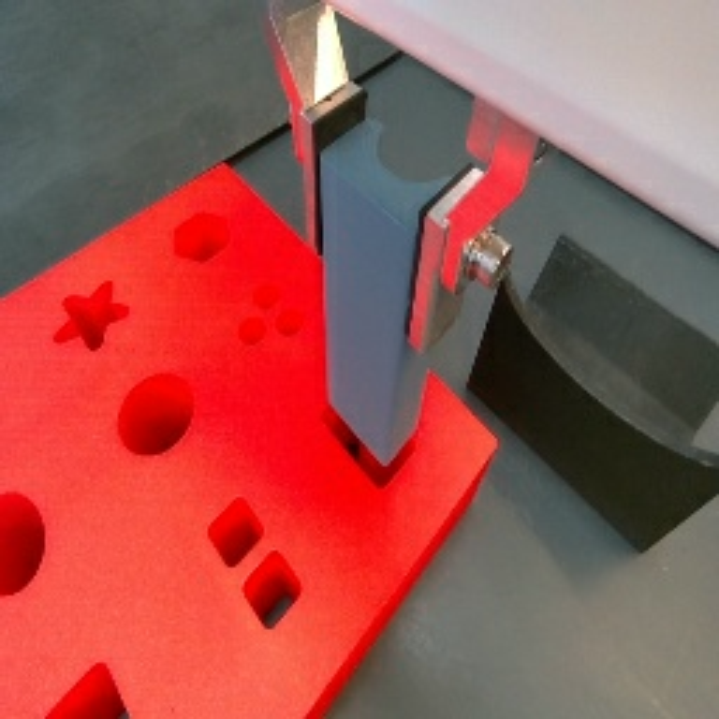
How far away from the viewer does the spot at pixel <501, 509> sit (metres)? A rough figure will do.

0.24 m

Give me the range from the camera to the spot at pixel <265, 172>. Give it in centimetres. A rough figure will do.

38 cm

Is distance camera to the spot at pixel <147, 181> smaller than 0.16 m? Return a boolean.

false

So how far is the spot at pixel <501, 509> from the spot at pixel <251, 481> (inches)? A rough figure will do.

5 in

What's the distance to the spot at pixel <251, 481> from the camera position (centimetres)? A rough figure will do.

19 cm

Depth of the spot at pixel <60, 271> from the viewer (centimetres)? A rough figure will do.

25 cm

